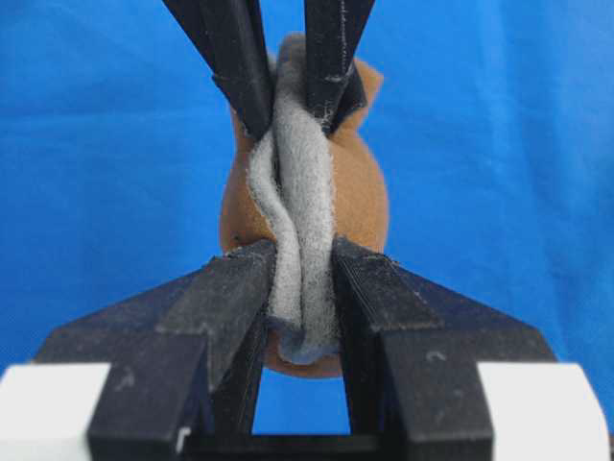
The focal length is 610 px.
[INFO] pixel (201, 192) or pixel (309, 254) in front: Pixel (309, 254).
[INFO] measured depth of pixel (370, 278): 12.2 centimeters.
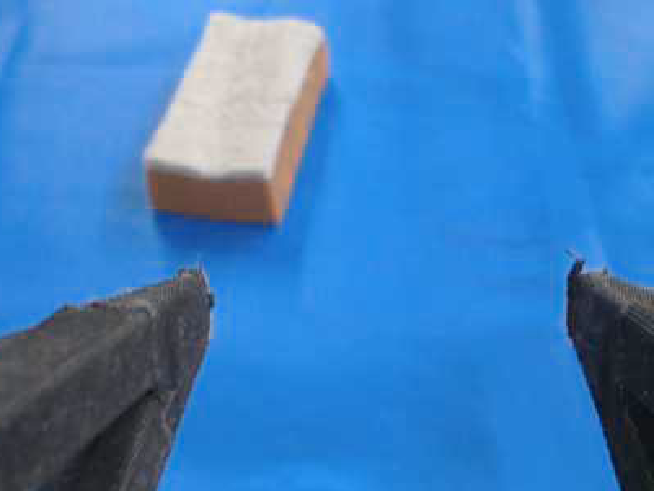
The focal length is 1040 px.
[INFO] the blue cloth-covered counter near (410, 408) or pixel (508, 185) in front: The blue cloth-covered counter near (410, 408).
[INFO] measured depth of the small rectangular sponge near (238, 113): 45.1 centimeters.
